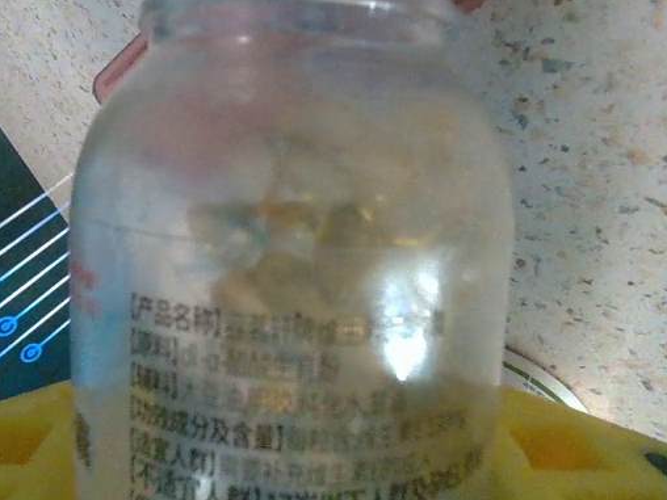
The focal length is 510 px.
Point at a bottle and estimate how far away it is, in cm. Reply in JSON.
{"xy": [292, 232], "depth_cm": 4.7}
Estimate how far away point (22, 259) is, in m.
0.40
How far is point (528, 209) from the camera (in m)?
0.10
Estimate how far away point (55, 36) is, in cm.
19.9
